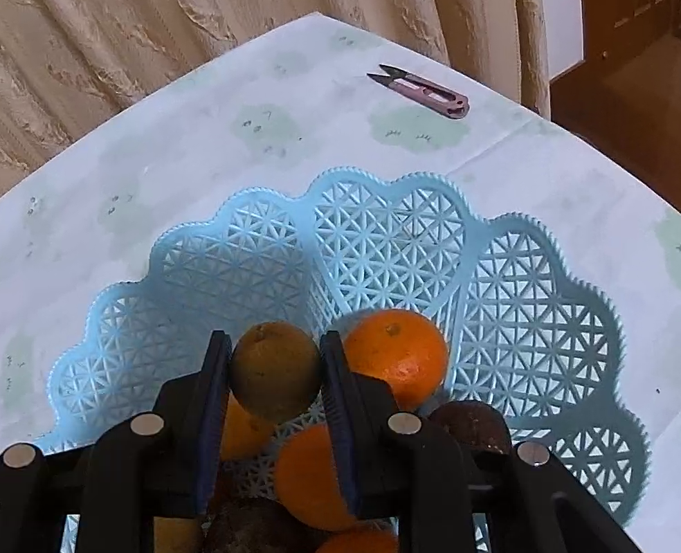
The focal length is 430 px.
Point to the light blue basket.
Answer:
(540, 284)

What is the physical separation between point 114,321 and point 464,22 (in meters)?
0.841

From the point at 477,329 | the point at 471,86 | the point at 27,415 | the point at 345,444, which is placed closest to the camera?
the point at 345,444

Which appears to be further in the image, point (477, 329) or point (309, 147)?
point (309, 147)

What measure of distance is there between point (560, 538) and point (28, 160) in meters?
0.786

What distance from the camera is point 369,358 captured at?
14.7 centimetres

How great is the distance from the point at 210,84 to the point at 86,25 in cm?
27.9

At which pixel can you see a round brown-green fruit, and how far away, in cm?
[276, 370], 11.2 cm

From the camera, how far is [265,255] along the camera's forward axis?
18.8 cm

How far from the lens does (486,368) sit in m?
0.152

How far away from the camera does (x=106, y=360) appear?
0.168m

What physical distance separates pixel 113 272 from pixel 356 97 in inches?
8.77

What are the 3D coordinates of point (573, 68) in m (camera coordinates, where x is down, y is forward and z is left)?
(-0.688, 1.205, -0.852)

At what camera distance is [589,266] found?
0.179 meters

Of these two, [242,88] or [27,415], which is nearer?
[27,415]

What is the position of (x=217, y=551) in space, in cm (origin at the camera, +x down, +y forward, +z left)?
(9.9, 12.5, 3.9)

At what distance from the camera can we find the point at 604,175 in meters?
0.204

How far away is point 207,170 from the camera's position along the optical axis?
30.3 centimetres

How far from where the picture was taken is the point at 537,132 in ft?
0.774
